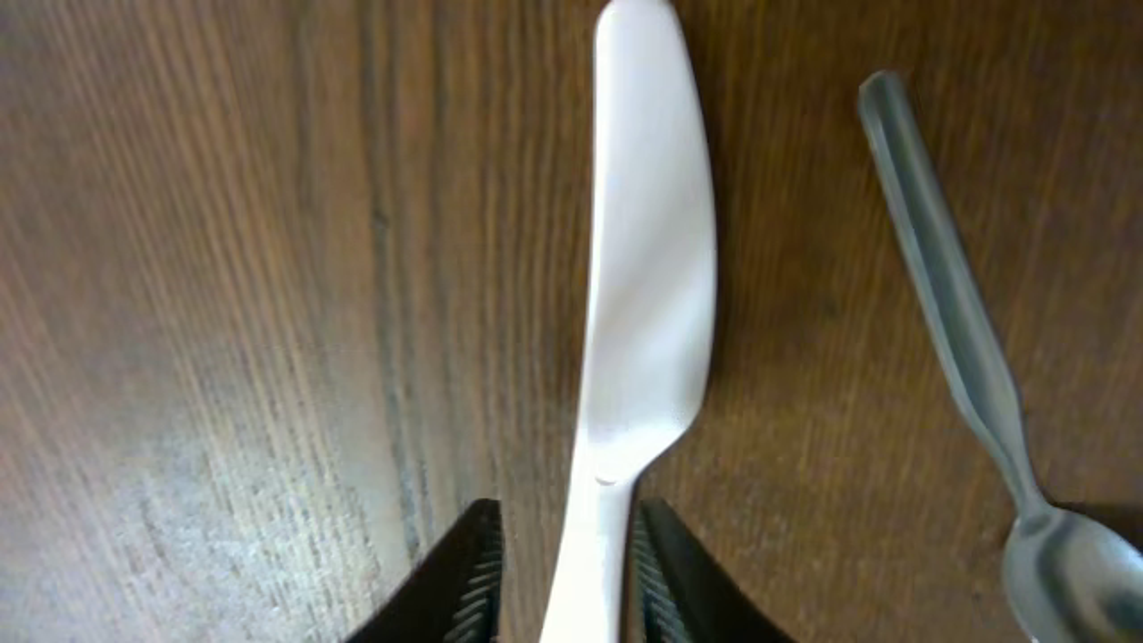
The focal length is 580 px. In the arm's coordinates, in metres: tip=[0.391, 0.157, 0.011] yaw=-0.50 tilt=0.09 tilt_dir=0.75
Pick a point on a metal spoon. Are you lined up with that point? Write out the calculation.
Metal spoon: pixel (1074, 565)
Where the gripper would land: (565, 455)
Offset right in the picture ~ 0.109 m
Offset up in the picture ~ -0.026 m
Picture right, in the arm's axes = (cos(yaw), sin(yaw)) = (cos(-0.50), sin(-0.50)) = (0.878, -0.479)
Picture up, in the arm's axes = (-sin(yaw), cos(yaw)) = (0.479, 0.878)
Move = offset right * picture right + offset up * picture up = 0.109 * (0.878, -0.479) + (-0.026) * (0.479, 0.878) = (0.083, -0.075) m
New position = tip + move = (0.391, 0.157) + (0.083, -0.075) = (0.474, 0.082) m
Length of the move = sqrt(0.083**2 + (-0.075)**2) = 0.112 m
Lined up (within 0.02 m)? 0.112 >= 0.02, so no
